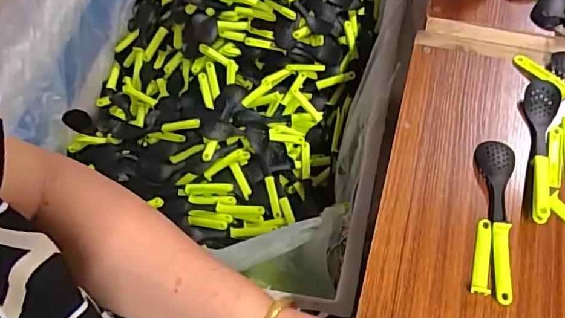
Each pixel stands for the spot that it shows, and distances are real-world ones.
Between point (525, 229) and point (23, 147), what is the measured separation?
1.363 ft

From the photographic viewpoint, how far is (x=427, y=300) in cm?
39.7

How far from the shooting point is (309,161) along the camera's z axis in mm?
892

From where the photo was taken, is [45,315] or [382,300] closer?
[45,315]

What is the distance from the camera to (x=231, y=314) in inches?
12.62

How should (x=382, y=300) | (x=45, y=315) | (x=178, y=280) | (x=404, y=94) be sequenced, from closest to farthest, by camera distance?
(x=45, y=315)
(x=178, y=280)
(x=382, y=300)
(x=404, y=94)

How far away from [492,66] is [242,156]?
478mm

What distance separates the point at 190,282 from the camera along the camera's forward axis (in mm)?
339

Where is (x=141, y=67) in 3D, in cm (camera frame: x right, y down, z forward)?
(-26.6, -17.6, 106.8)

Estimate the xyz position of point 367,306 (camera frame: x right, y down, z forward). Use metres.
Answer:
(0.075, 0.129, 0.402)

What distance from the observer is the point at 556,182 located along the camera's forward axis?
439 millimetres

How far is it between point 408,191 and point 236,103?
530 millimetres

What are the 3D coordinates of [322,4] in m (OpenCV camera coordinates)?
(0.086, -0.296, 0.972)

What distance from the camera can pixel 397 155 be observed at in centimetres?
48.4

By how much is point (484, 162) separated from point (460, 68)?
0.133 metres

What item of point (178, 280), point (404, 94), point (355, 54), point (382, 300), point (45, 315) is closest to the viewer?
point (45, 315)

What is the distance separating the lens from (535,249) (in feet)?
1.335

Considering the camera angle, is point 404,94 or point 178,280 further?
point 404,94

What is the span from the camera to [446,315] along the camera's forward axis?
1.270 ft

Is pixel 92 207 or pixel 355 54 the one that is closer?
pixel 92 207

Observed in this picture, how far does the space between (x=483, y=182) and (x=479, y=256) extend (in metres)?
0.084

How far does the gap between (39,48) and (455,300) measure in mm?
818

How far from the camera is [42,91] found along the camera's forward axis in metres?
0.931
